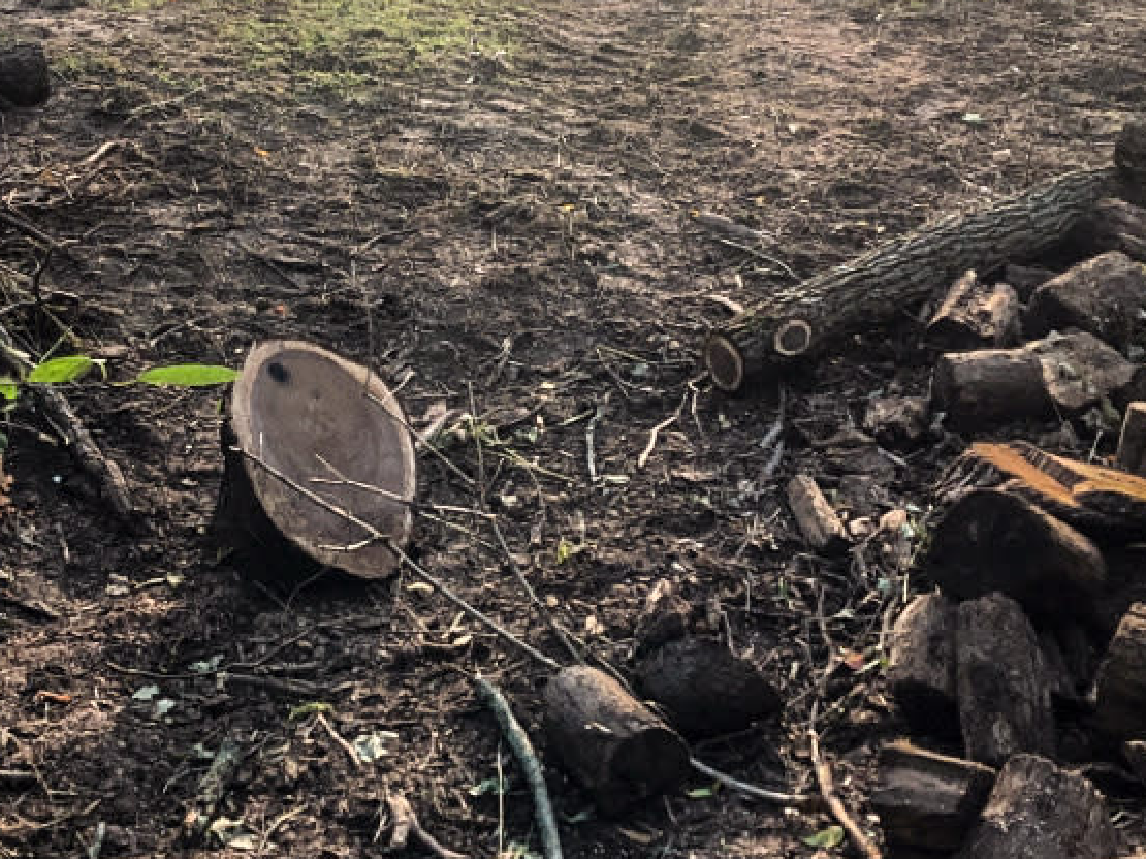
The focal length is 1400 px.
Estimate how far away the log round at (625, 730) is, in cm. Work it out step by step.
Edge pixels: (550, 678), (666, 795)
Real span ≈ 30.9 cm
Span in pixels = √((666 - 550)² + (795 - 678)²) = 165 px
Distance from the camera = focal length · real span / span in pixels = 1400 · 30.9 / 165 = 262.2 cm
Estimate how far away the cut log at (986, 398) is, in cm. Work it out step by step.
Edge pixels: (931, 403), (1054, 403)
Real span ≈ 30.8 cm
Span in pixels = 1054 - 931 = 123 px
Distance from the camera = focal length · real span / span in pixels = 1400 · 30.8 / 123 = 350.6 cm
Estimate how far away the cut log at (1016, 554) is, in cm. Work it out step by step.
Edge pixels: (930, 533), (1107, 576)
Real span ≈ 35.4 cm
Span in pixels = √((1107 - 930)² + (576 - 533)²) = 182 px
Distance from the camera = focal length · real span / span in pixels = 1400 · 35.4 / 182 = 272.3 cm
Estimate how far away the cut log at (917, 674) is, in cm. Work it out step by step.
Edge pixels: (922, 594), (923, 736)
Real span ≈ 26.9 cm
Span in pixels = √((923 - 922)² + (736 - 594)²) = 142 px
Distance from the camera = focal length · real span / span in pixels = 1400 · 26.9 / 142 = 265.2 cm
